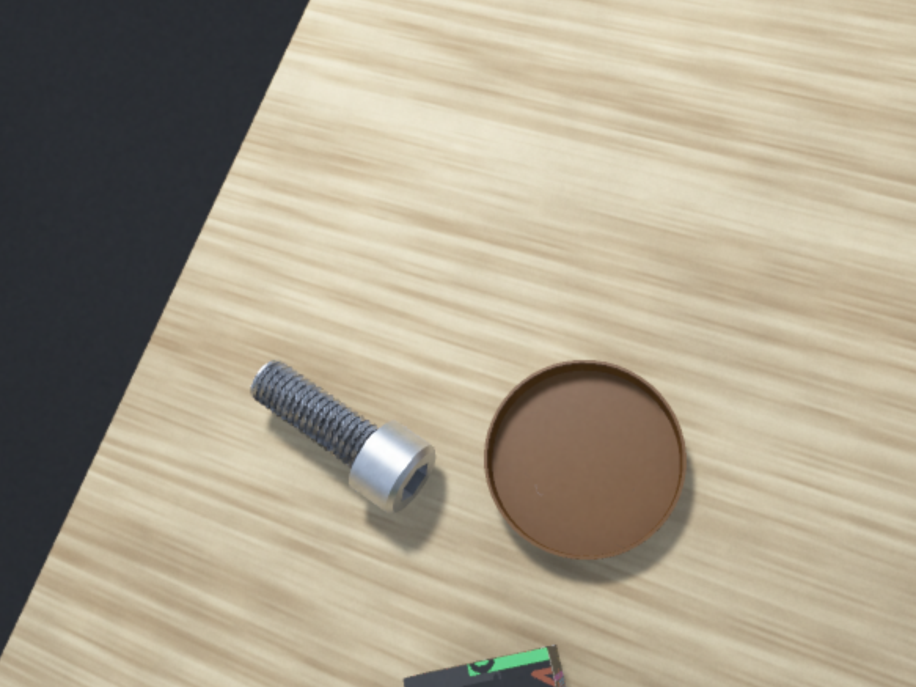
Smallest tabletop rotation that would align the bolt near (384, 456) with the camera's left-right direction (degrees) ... 35
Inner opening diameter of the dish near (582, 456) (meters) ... 0.073
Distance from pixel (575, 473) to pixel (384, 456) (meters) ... 0.074
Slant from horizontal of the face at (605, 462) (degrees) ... 0
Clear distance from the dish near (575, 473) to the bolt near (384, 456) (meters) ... 0.019
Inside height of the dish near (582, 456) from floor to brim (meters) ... 0.009
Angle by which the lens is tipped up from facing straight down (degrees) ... 20
